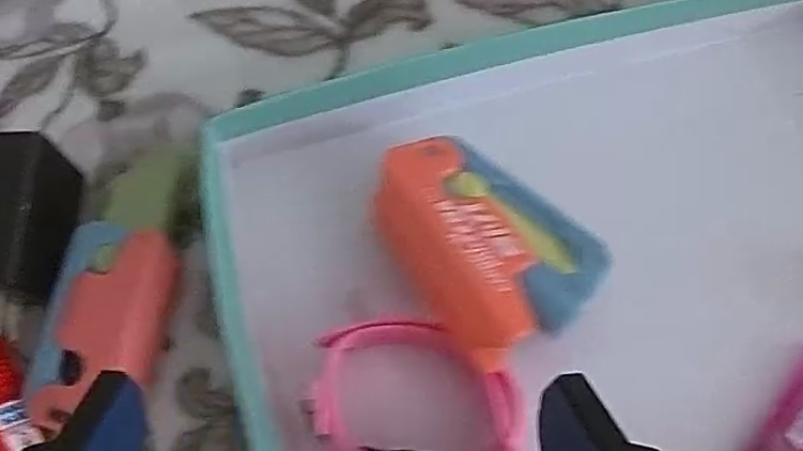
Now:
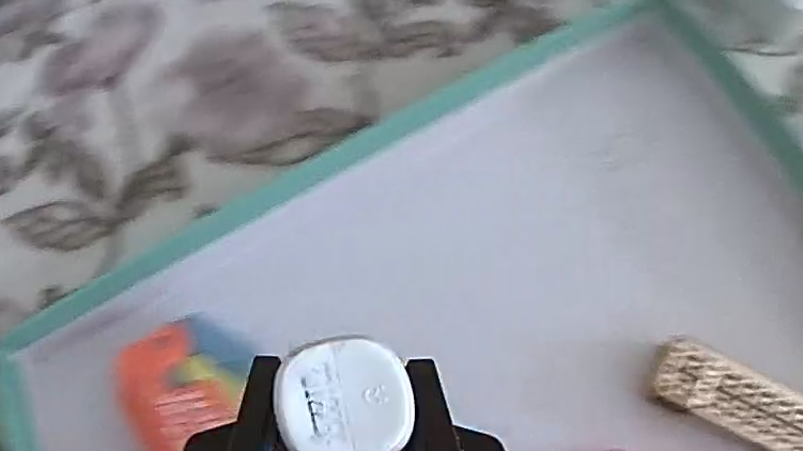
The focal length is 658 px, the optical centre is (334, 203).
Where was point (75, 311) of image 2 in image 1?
[316, 104]
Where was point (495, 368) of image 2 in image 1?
[727, 249]
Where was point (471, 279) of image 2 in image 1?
[709, 166]
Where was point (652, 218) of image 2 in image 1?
out of view
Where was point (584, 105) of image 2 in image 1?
[793, 51]
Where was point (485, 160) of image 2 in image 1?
[720, 70]
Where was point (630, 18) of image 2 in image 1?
out of view
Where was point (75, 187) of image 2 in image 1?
out of view
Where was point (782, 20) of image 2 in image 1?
out of view
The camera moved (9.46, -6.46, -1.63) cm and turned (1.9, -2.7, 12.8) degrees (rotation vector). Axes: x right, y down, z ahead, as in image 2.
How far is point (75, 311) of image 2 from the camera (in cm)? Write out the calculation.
In image 1: (316, 104)
Lens distortion: too large to triangulate
Depth ≈ 23.0 cm
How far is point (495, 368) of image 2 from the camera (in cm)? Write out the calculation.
In image 1: (727, 249)
Lens distortion: too large to triangulate
Depth ≈ 21.1 cm
